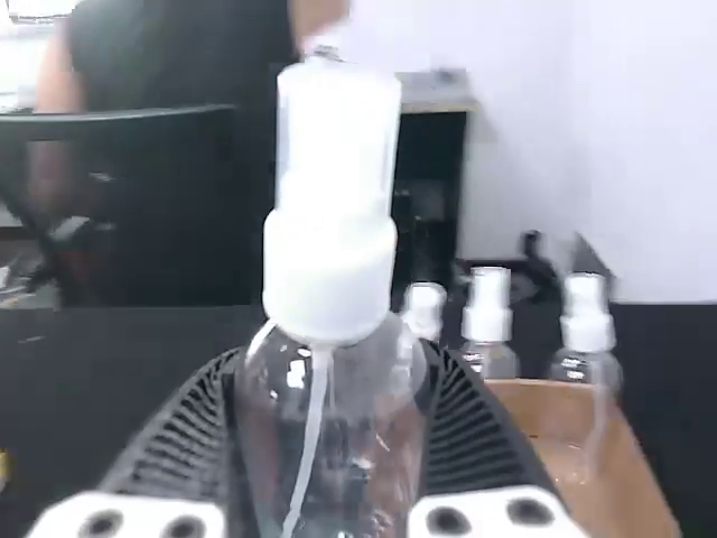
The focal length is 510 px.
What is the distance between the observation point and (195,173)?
0.755 m

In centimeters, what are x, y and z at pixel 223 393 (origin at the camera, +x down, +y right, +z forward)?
(2.7, -2.6, 10.3)

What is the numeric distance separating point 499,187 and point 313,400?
206.7 cm

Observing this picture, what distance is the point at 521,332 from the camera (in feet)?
1.576

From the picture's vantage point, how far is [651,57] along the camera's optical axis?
1015 mm

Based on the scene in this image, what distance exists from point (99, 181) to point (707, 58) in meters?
0.971

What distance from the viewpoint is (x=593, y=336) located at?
34.2 cm

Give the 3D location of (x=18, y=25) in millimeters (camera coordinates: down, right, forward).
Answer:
(-817, -1149, 1747)

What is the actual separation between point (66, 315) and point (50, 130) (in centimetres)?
30.0

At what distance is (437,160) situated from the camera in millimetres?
2014

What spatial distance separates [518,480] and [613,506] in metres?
0.277

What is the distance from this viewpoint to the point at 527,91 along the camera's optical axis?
1.814 metres

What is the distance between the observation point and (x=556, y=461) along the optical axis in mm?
323

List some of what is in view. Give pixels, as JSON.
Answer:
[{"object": "clear bottle", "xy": [327, 426]}]

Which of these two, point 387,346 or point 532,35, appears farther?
point 532,35

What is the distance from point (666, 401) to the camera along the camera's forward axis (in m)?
0.367

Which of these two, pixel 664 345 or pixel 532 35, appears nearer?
pixel 664 345

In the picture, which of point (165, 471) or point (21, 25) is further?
point (21, 25)
